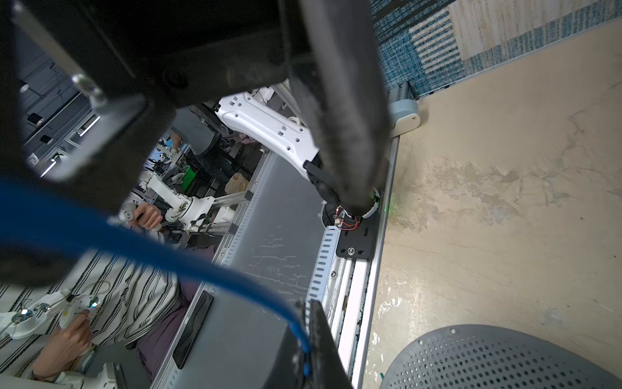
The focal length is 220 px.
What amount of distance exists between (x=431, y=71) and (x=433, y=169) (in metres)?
0.27

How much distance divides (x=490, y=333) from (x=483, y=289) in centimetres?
8.4

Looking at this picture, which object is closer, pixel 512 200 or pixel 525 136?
pixel 512 200

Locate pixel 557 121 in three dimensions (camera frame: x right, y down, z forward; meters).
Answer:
(0.321, -0.085, 0.281)

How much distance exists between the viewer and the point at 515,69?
35.8 cm

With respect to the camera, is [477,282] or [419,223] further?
[419,223]

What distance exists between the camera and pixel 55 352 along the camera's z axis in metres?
0.63

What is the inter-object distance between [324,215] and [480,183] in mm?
277

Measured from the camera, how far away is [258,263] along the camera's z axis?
0.55 m

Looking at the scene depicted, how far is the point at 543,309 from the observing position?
8.21 inches

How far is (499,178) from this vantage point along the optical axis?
29.1 centimetres

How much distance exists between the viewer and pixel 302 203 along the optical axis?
1.823ft

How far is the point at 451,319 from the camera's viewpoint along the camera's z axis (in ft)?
0.82

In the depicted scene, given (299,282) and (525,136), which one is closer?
(525,136)

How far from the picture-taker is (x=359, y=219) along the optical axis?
396 millimetres

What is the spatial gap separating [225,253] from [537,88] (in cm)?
77.1

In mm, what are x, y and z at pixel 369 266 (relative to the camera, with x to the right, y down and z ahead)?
(99, 113, 354)
